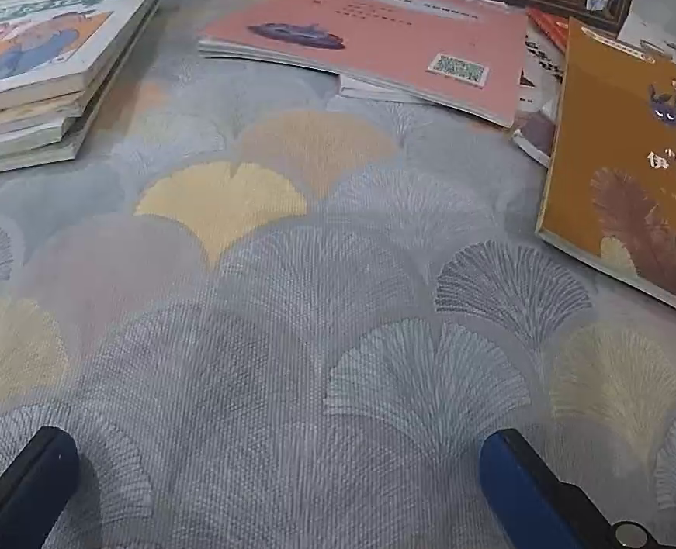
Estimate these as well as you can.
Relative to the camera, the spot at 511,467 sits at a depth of 9.1 cm.
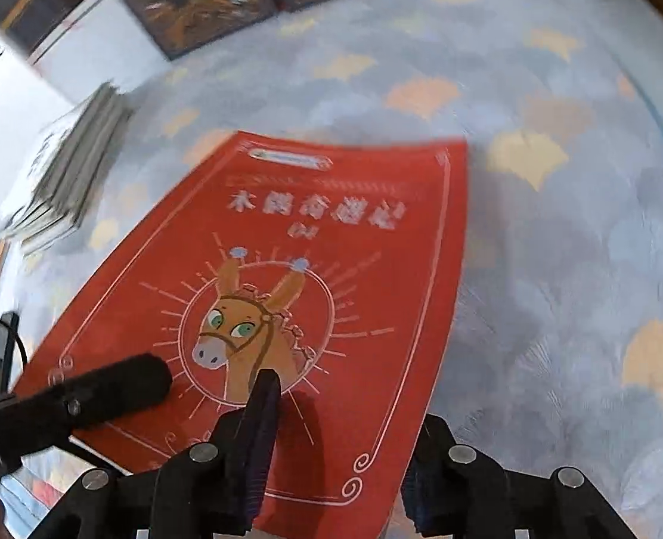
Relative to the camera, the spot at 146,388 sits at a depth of 11.0 cm.
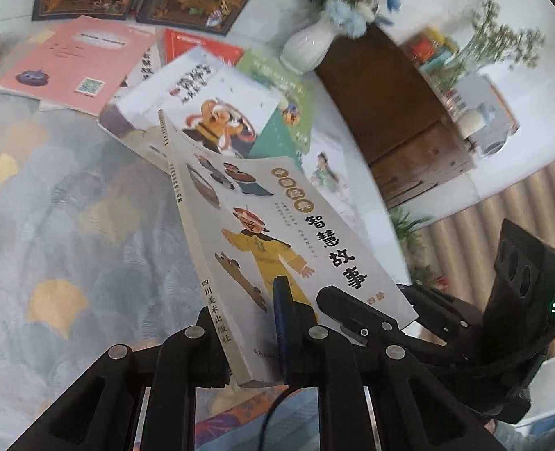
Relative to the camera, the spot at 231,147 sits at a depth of 28.1 cm.
